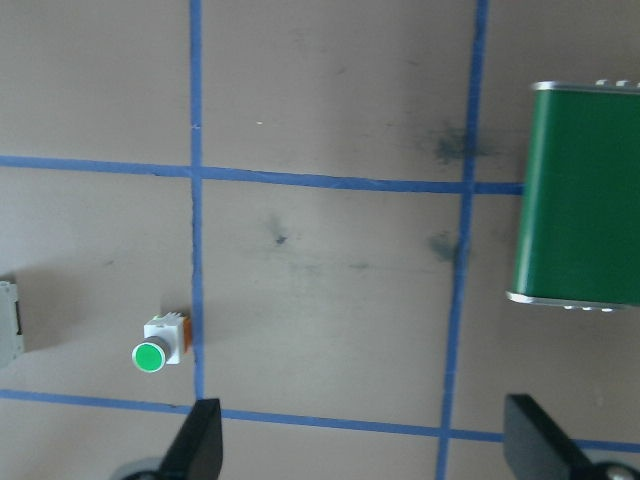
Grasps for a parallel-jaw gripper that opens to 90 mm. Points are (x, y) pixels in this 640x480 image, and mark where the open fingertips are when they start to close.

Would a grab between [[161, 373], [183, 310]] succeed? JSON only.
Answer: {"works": true}

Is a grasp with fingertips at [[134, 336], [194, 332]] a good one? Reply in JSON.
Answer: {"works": true}

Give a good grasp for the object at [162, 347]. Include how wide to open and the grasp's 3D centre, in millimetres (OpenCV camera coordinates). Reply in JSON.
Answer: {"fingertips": [[167, 311], [168, 371]], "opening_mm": 57, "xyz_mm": [-142, 95, 418]}

